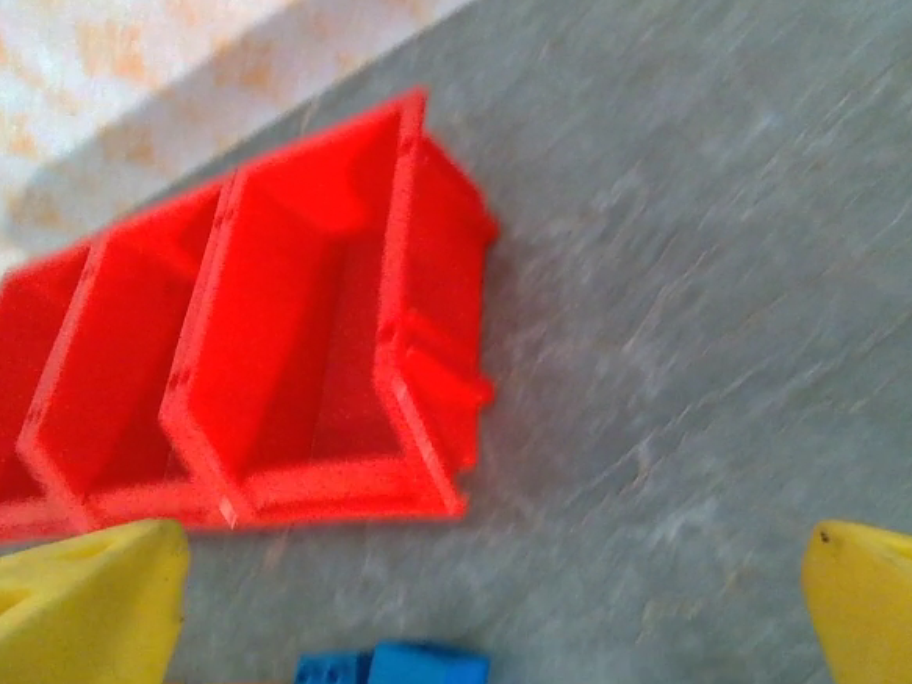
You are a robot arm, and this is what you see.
What is the two-direction offset between the gripper axis and the studded blue brick at (405, 670), in cm? A rough figure will do.
Answer:
left: 3 and down: 13
If I'm looking through this camera, how far away is the studded blue brick at (405, 670), in cm? A rough figure will do.
Answer:
22
